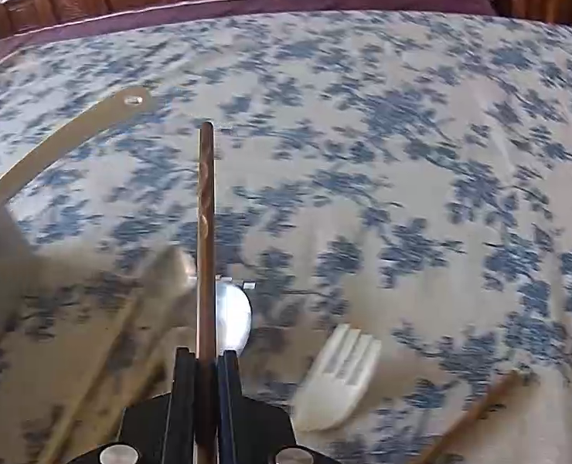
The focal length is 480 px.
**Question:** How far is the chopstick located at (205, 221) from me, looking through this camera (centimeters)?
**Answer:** Approx. 15.6cm

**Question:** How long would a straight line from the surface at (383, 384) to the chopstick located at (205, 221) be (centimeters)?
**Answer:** Approx. 10.8cm

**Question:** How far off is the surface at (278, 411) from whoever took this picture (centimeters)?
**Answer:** Approx. 9.6cm

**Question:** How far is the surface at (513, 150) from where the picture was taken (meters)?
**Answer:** Approx. 0.318m

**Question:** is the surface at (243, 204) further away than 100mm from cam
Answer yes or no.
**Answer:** Yes

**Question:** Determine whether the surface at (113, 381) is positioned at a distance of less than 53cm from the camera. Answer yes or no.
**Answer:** Yes

